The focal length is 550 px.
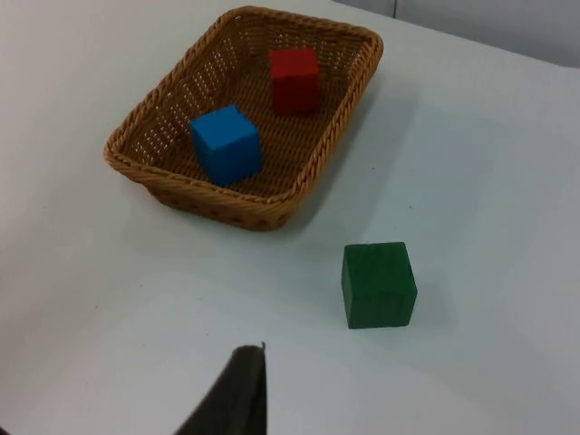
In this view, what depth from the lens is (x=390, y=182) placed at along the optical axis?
1.821 feet

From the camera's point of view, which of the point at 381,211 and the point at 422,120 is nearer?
the point at 381,211

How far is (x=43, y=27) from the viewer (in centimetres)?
76.6

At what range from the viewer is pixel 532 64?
0.681 m

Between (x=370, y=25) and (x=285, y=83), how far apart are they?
0.791ft

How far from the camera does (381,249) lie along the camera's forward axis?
43.6cm

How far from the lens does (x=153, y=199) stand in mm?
548

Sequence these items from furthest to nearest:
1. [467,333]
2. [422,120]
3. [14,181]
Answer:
[422,120] > [14,181] > [467,333]

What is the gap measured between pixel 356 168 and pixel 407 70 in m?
0.189

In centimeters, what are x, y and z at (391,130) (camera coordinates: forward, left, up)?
(60.8, -11.2, 11.4)

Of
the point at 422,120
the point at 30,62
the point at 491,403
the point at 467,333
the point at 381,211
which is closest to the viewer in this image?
the point at 491,403

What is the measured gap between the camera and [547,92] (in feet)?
2.112

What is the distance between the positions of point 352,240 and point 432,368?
13.8 cm

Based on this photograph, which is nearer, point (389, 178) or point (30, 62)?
point (389, 178)

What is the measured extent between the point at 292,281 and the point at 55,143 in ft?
1.044

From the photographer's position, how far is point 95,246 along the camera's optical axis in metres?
0.511

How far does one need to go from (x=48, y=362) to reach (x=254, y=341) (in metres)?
0.161

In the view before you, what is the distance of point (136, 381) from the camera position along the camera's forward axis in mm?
423

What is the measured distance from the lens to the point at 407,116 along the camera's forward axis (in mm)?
623

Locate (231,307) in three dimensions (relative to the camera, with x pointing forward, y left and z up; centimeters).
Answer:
(46.4, 4.8, -6.3)

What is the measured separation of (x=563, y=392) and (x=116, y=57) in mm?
623

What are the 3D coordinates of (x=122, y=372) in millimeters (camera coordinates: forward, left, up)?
(428, 128, -108)
